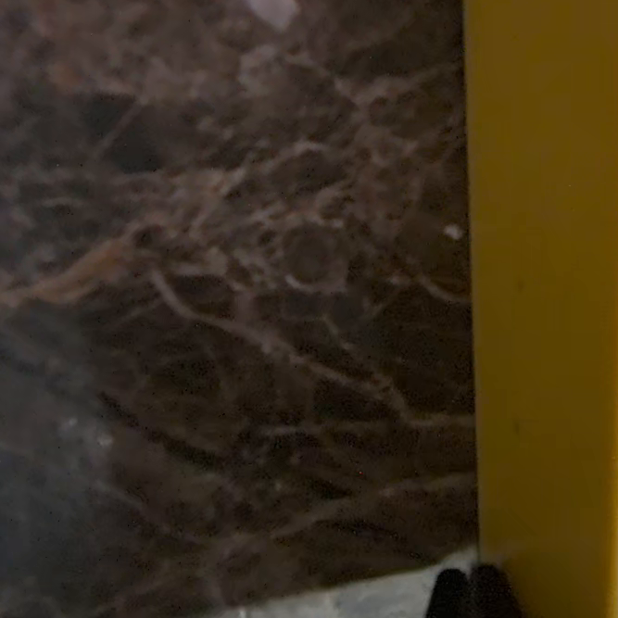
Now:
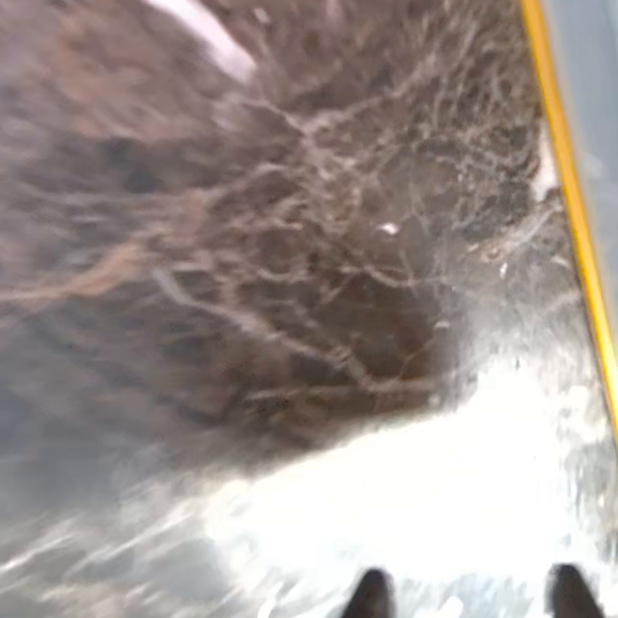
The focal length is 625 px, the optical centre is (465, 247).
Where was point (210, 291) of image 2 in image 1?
[221, 302]
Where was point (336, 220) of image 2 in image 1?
[388, 219]
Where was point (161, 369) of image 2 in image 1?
[153, 398]
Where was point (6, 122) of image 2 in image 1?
out of view
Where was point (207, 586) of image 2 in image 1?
out of view
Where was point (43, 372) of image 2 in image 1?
out of view
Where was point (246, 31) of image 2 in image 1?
out of view
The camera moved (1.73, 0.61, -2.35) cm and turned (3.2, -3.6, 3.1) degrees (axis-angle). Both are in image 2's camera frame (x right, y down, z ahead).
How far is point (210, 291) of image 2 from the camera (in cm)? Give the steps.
Match in image 1: (221, 302)
Lens distortion: small
Corrected for the turn = (221, 302) rotated by (-3.2, 3.6, -3.1) degrees = (268, 348)
Parallax in x = 268 − 210 = 58 px
Pixels from centre = 268 − 465 = -197 px
Depth = (focal length × move right − pixels from centre × move ahead) ÷ parallax = (625 × 1.73 − (-197) × (-2.35)) ÷ 58 = (1081.25 − 462.95) ÷ 58 = 618.3 ÷ 58 = 10.7 cm
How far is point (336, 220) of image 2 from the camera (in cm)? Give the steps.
Match in image 1: (388, 219)
Lens distortion: small
Corrected for the turn = (388, 219) rotated by (-3.2, 3.6, -3.1) degrees = (427, 257)
Parallax in x = 427 − 336 = 91 px
Pixels from centre = 427 − 465 = -38 px
Depth = (focal length × move right − pixels from centre × move ahead) ÷ parallax = (625 × 1.73 − (-38) × (-2.35)) ÷ 91 = (1081.25 − 89.3) ÷ 91 = 991.95 ÷ 91 = 10.9 cm
